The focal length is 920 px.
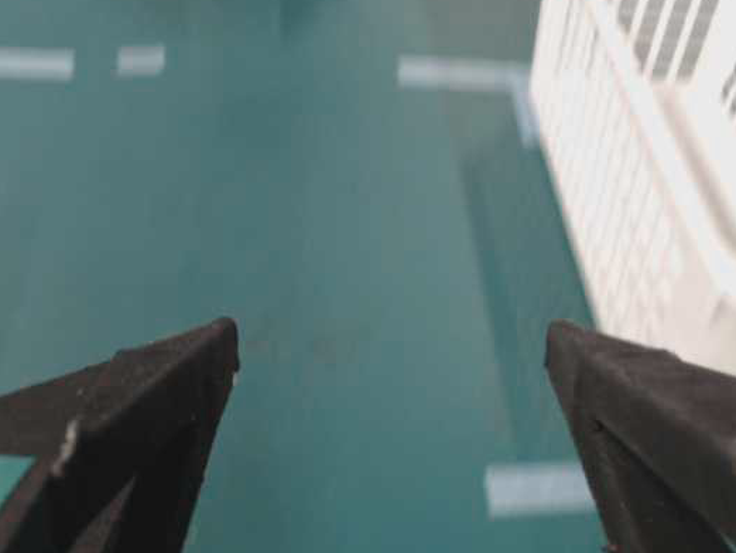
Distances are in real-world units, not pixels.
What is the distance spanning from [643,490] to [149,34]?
19.98 inches

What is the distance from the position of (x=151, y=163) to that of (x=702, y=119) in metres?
0.321

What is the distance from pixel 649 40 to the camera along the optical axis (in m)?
0.543

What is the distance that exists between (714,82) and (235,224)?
30.3cm

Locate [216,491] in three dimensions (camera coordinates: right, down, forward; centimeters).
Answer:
(-5.9, 8.3, 35.3)

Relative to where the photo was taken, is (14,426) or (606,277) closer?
(14,426)

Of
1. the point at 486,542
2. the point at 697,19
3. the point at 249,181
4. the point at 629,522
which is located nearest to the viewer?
the point at 629,522

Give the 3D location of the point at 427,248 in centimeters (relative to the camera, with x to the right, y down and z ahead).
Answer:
(3.0, -1.4, 46.0)

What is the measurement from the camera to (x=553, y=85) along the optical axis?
50.2 cm

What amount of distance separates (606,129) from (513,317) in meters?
0.095

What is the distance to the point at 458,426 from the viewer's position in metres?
0.384

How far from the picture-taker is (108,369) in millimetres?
119

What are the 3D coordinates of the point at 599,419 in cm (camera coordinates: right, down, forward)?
(3.3, 2.0, 13.0)

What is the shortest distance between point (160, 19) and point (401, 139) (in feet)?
0.598

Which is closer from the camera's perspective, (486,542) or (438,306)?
(486,542)

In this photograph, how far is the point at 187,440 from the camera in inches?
5.19

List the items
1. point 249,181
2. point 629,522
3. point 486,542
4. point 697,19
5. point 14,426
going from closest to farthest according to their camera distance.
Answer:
point 14,426 → point 629,522 → point 486,542 → point 249,181 → point 697,19

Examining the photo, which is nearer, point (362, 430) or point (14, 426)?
point (14, 426)

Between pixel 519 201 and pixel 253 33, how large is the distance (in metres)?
0.209

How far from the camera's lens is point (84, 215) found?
17.86 inches

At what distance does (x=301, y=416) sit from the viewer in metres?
0.382

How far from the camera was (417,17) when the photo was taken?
0.610 meters

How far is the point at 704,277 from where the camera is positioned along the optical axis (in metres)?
0.306
